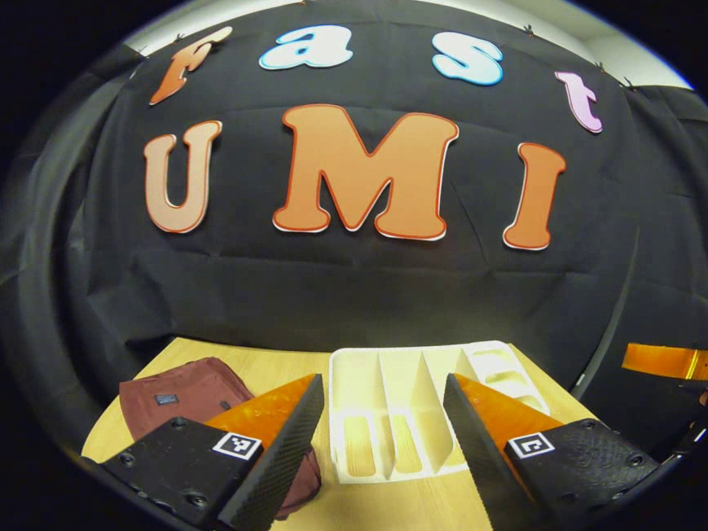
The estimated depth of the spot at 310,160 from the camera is 50.6 cm.
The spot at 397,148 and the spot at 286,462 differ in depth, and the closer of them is the spot at 286,462.
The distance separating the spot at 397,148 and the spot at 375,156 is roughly 5.1 cm.
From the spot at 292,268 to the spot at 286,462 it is 54.6 cm.
